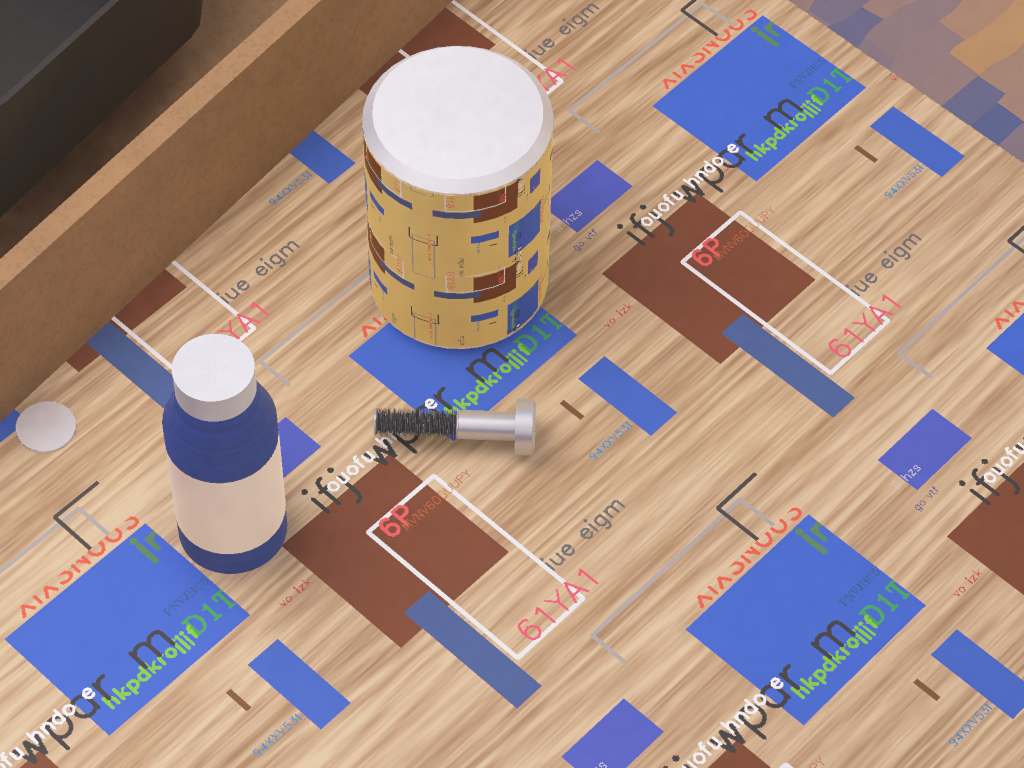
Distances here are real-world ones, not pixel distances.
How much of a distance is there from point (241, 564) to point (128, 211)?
15.2 cm

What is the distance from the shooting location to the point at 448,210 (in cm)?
116.1

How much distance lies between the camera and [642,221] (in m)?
1.28

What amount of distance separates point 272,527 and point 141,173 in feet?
0.50

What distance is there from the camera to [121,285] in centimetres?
124.0

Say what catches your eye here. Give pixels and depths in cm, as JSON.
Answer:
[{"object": "bottle", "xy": [224, 457], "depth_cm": 111.5}, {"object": "coin", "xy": [45, 427], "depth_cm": 121.5}]

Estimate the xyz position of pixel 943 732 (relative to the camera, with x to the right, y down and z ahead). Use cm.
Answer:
(16.3, 13.1, 114.3)

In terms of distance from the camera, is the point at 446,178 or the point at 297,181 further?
the point at 297,181

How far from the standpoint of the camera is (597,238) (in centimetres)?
127.5

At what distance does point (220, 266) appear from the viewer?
1.26 meters

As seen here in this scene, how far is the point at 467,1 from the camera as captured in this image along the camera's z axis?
53.11 inches

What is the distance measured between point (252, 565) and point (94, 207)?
0.15 metres

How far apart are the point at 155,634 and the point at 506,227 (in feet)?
0.68

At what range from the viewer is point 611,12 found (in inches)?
53.00

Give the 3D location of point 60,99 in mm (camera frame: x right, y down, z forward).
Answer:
(-179, -113, 1201)

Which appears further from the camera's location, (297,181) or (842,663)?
(297,181)

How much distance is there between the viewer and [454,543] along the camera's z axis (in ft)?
3.90

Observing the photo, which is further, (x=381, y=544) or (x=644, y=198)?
(x=644, y=198)
